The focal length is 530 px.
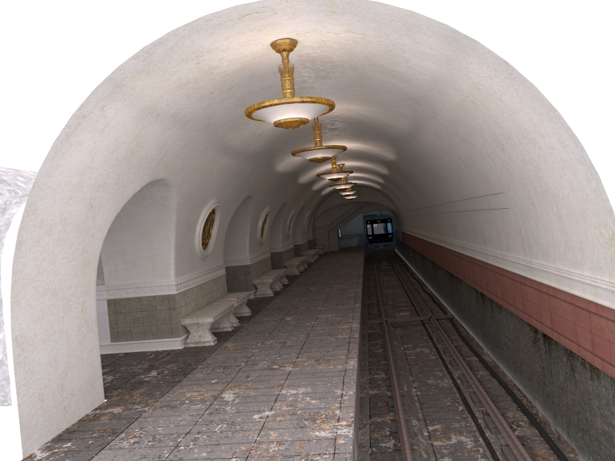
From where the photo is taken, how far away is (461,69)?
5.40 m

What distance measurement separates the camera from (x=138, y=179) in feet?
23.3

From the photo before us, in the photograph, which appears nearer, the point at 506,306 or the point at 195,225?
the point at 506,306

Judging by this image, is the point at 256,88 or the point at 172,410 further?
the point at 256,88

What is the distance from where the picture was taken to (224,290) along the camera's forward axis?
40.9 feet

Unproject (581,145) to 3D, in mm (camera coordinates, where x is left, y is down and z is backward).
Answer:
(-2311, -718, -4499)

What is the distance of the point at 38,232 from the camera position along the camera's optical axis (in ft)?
17.6

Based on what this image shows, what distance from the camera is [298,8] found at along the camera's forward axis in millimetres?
4986

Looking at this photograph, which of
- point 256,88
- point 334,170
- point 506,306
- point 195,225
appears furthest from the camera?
point 334,170

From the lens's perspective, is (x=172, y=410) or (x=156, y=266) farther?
(x=156, y=266)

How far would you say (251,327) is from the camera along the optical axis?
10.8 m

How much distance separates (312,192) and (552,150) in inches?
790

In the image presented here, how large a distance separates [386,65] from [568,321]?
3.62m

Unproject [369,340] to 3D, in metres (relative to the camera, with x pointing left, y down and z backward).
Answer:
(-1.53, 2.72, -13.13)

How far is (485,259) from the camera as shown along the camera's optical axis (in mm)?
9900

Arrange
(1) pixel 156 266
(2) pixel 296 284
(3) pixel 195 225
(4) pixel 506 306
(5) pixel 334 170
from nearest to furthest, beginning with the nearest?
1. (4) pixel 506 306
2. (1) pixel 156 266
3. (3) pixel 195 225
4. (5) pixel 334 170
5. (2) pixel 296 284

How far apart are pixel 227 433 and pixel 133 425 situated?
3.82 feet

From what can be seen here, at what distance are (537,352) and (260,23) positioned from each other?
19.2ft

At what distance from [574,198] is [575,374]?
2.29m

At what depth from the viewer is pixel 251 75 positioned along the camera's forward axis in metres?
6.82

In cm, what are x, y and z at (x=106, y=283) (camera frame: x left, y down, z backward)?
(360, 95, -955)

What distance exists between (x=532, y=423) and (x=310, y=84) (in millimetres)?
5643

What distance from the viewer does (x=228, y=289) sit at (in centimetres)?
1546
